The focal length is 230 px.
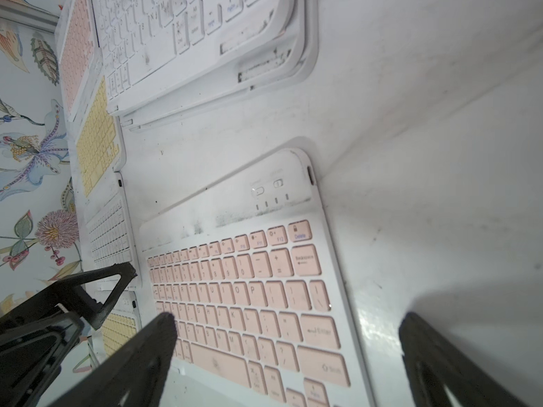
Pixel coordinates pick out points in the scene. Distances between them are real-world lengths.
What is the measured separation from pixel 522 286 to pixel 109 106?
32.6cm

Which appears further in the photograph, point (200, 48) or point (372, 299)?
point (200, 48)

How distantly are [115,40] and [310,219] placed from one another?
0.790 feet

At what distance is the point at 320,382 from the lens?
0.129 m

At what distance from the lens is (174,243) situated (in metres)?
0.234

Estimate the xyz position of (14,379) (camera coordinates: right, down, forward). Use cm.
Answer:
(-17.8, 11.4, 18.0)

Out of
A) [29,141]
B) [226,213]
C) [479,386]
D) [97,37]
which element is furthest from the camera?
[29,141]

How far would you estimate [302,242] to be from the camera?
12.7cm

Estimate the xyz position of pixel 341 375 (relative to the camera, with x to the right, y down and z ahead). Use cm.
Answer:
(3.6, 8.1, 11.8)

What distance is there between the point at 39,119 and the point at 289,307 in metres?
0.747

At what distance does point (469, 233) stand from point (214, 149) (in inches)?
5.99

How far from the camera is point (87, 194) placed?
1.484 feet

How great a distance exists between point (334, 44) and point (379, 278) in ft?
0.325

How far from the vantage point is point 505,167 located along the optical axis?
68mm

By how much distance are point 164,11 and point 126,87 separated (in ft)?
0.286

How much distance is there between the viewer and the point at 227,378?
0.639 ft

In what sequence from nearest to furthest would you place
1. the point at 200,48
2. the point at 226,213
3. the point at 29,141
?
1. the point at 200,48
2. the point at 226,213
3. the point at 29,141

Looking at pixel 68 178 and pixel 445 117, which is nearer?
pixel 445 117

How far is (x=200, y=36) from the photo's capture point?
132 millimetres

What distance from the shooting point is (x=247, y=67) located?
0.123 m

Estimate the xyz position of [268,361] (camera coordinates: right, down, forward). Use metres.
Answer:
(-0.001, 0.096, 0.157)

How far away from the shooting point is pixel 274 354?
15.2 cm

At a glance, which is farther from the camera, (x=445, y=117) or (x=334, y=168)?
(x=334, y=168)
